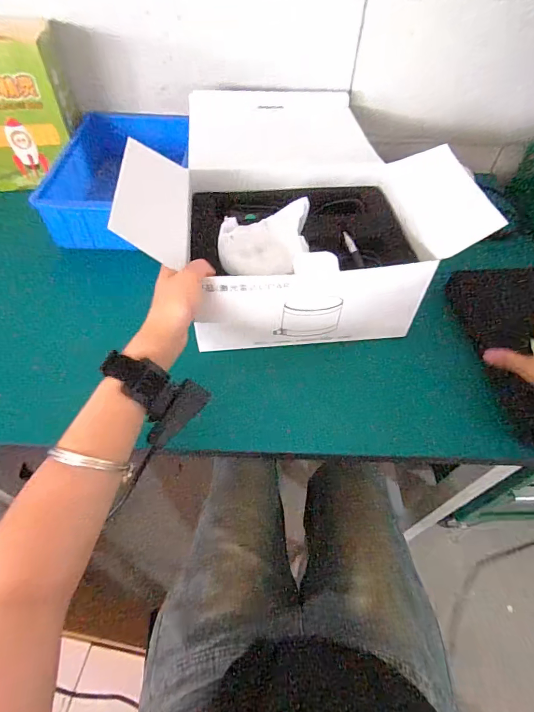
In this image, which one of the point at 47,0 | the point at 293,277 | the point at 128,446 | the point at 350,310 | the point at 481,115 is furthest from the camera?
the point at 481,115

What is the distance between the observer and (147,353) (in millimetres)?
336

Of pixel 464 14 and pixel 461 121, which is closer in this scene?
pixel 464 14

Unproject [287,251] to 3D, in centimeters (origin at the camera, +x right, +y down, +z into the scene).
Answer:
(2.2, -11.5, 42.6)

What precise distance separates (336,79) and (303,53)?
0.07 m

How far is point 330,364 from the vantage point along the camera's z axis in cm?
65.8

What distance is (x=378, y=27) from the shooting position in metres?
0.59

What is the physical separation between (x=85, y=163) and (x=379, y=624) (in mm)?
782

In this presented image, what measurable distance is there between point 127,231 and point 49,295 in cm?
51.5

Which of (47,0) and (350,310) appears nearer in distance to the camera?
(350,310)

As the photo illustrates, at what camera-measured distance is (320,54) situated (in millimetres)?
637

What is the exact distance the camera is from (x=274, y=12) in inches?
23.60

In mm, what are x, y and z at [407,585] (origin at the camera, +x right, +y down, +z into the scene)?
(187, 305, 512)

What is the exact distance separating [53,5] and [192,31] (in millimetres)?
205

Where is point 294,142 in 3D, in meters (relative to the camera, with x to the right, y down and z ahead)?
(0.041, -0.321, 0.581)

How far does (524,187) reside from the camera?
2.116 ft

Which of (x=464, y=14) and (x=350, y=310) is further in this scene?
(x=464, y=14)

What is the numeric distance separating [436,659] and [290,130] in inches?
29.54

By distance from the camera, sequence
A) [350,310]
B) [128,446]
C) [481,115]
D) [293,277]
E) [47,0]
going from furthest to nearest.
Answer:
[481,115] → [47,0] → [350,310] → [293,277] → [128,446]

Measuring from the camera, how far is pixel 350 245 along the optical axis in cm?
47.4

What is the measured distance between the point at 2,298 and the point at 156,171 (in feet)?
1.53

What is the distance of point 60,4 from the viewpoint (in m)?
0.58

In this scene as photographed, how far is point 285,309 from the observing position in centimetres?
42.9
